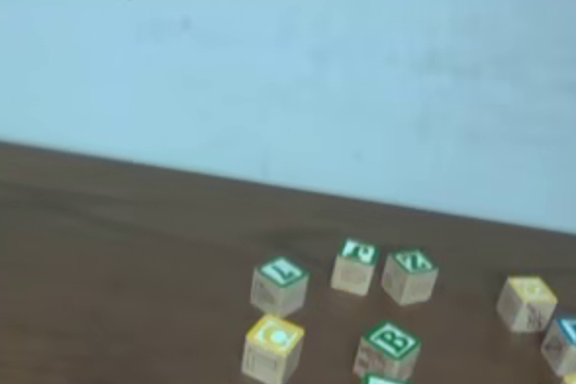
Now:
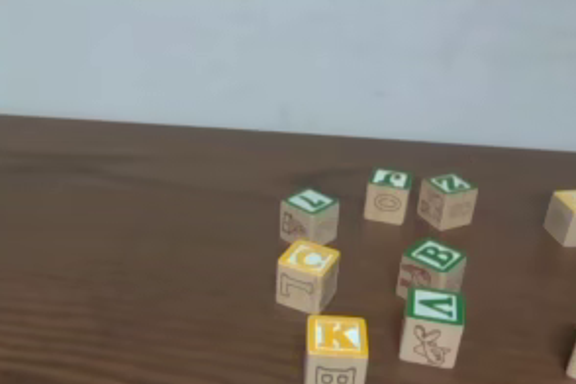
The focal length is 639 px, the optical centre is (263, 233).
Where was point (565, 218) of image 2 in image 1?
[515, 305]
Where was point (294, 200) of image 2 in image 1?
[267, 270]
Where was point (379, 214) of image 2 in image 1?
[345, 284]
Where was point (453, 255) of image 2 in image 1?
[408, 342]
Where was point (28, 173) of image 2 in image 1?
[13, 209]
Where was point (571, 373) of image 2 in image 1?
out of view
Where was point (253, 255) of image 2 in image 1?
[223, 319]
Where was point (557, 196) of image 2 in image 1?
[510, 283]
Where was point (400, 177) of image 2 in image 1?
[368, 251]
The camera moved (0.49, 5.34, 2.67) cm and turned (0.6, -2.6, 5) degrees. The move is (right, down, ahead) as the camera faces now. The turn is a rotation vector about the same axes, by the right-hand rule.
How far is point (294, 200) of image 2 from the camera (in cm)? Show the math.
In image 1: (267, 270)
Lens distortion: small
Without the rotation = (267, 270) rotated by (-0.6, 2.6, -5) degrees = (300, 275)
Parallax in y = 275 - 200 = 75 px
Pixels from centre = 275 - 233 = 42 px
Depth = (focal length · move down - pixels from centre · move ahead) / parallax = (639 · 5.34 - 42 · 2.67) / 75 = (3412.26 - 112.14) / 75 = 3300.12 / 75 = 44.0 cm
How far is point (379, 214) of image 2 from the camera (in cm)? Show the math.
In image 1: (345, 284)
Lens distortion: small
Without the rotation = (345, 284) rotated by (-0.6, 2.6, -5) degrees = (379, 282)
Parallax in y = 282 - 214 = 68 px
Pixels from centre = 282 - 233 = 49 px
Depth = (focal length · move down - pixels from centre · move ahead) / parallax = (639 · 5.34 - 49 · 2.67) / 68 = (3412.26 - 130.83) / 68 = 3281.43 / 68 = 48.3 cm
